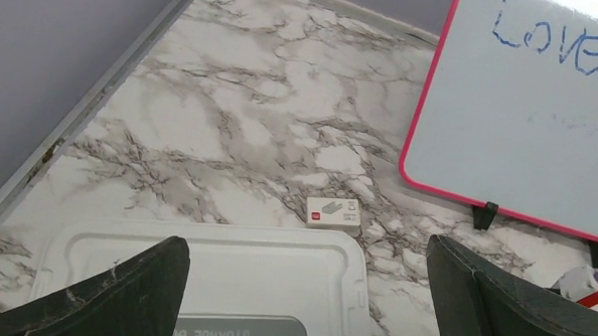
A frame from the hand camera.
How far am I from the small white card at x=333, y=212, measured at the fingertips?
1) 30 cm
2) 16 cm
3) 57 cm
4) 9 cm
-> 1) 30 cm
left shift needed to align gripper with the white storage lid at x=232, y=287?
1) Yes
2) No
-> 1) Yes
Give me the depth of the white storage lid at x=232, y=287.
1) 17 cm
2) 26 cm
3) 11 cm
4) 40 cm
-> 4) 40 cm
